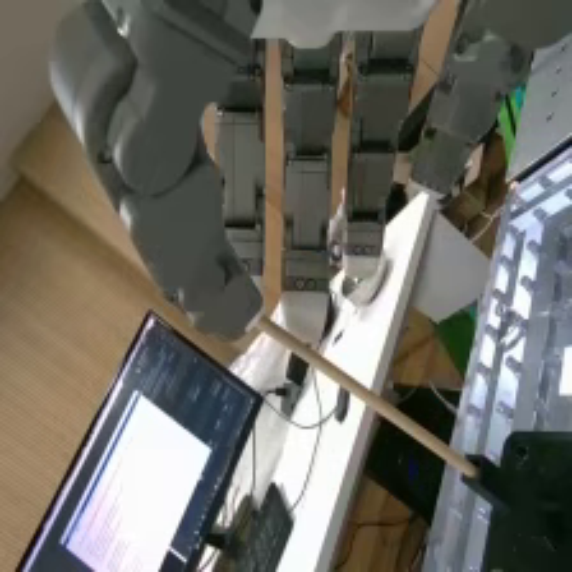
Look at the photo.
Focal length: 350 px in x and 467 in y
### Estimate the distance between the camera and the white desktop at (389, 312). Round it. Spell it out.
sixty centimetres

### In this picture, how far from the camera is the monitor at (141, 448)? Round it. Spell it out.
seventy-nine centimetres

### Checking: how far is the black fitting at (511, 491) from my camera right now? Round it. Spell it out.
sixteen centimetres

### What is the true 3D distance from the white desktop at (389, 312) to the black fitting at (511, 491)? Round it. Spell it out.
forty-five centimetres

### Which one's nearer, the surface at (57, 437) or the surface at (409, 478)?
the surface at (409, 478)

### Distance of the surface at (39, 366) from the lens? Round it. Spell it out.
two hundred twenty-four centimetres

### Which one is closer up, the surface at (241, 430) or the surface at (6, 279)?
the surface at (241, 430)

### Are the camera and the surface at (44, 90) more than 100 centimetres apart? True or false?
true

